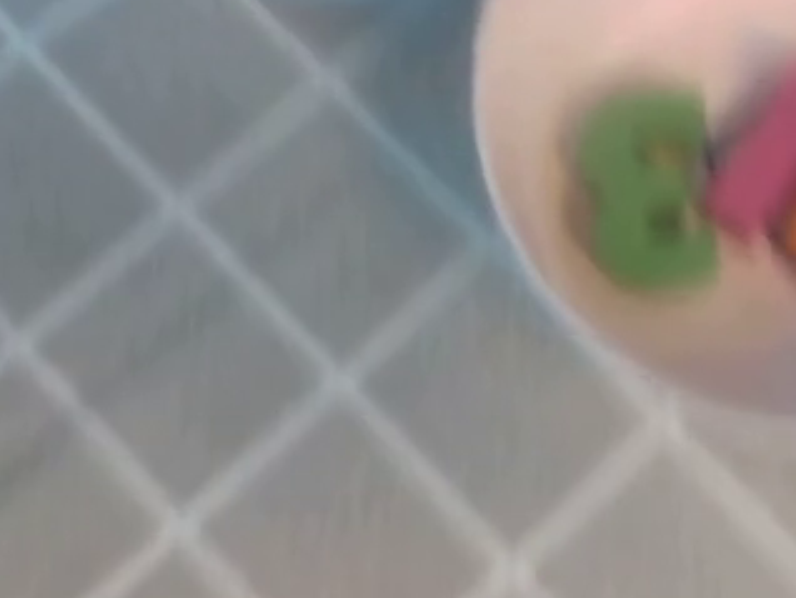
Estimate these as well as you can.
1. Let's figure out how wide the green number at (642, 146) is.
about 0.020 m
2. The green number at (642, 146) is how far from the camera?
about 0.294 m
